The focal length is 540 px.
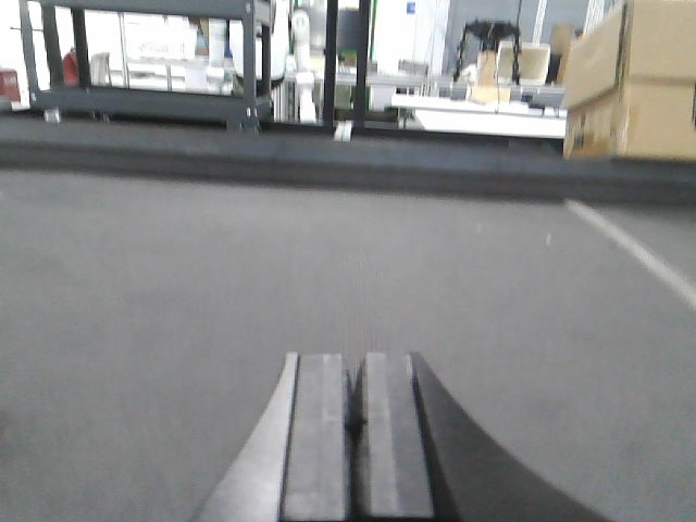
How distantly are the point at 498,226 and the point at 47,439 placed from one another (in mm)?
626

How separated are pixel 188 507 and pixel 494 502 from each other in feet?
0.904

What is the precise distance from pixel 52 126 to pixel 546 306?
2.774 ft

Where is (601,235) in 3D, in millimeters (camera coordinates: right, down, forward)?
(366, -11, 779)

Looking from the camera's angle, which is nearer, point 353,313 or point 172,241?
point 353,313

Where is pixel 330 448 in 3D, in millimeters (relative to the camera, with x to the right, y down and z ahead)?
(-3, 33, 87)

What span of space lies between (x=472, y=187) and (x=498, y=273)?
32.8 centimetres

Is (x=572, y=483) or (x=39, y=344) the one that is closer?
(x=572, y=483)

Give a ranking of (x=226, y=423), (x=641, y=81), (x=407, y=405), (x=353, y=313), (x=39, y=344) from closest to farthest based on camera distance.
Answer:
(x=407, y=405), (x=226, y=423), (x=39, y=344), (x=353, y=313), (x=641, y=81)

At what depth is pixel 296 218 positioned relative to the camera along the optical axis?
78.2cm

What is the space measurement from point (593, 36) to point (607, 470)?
0.872 meters

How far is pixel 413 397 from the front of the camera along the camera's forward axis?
0.100 m

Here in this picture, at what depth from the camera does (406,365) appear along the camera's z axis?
4.36 inches

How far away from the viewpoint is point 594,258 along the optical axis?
691 millimetres

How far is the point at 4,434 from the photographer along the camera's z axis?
34.3 cm

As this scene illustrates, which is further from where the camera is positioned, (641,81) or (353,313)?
(641,81)

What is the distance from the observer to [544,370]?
0.447 meters

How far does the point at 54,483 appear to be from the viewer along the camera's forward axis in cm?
30.9

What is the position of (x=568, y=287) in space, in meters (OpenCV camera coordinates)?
(0.247, 0.050, 0.605)

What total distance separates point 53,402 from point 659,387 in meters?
0.455

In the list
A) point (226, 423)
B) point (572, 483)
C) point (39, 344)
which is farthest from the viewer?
point (39, 344)

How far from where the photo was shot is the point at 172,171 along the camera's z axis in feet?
3.107

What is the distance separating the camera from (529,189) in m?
0.926
